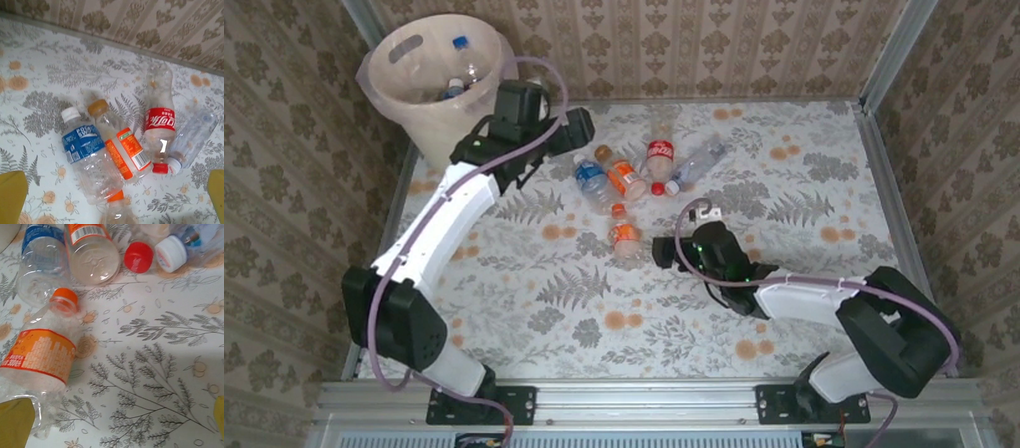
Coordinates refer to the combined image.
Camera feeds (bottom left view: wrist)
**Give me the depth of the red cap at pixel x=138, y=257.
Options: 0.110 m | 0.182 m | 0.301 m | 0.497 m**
0.182 m

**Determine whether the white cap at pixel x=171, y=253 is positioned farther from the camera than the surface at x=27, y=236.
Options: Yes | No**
No

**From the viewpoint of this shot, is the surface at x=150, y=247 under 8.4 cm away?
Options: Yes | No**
No

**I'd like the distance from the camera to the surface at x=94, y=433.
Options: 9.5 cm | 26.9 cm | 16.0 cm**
16.0 cm

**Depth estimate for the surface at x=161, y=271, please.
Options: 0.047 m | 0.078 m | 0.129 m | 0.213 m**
0.213 m

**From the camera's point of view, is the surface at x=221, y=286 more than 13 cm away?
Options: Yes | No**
Yes

